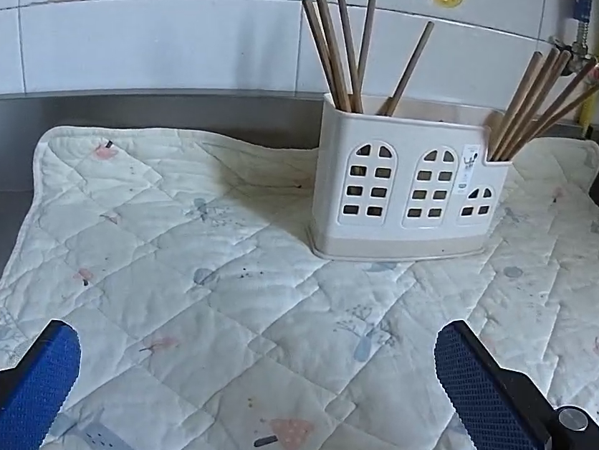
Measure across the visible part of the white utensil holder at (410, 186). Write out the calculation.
True size: about 15.7 cm
Edges: (404, 259), (420, 100)
Size in the image = sqrt((420 - 404)^2 + (259 - 100)^2) = 160 px
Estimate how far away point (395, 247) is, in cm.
41.0
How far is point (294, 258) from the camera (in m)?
0.41
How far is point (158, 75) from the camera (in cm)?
48.7
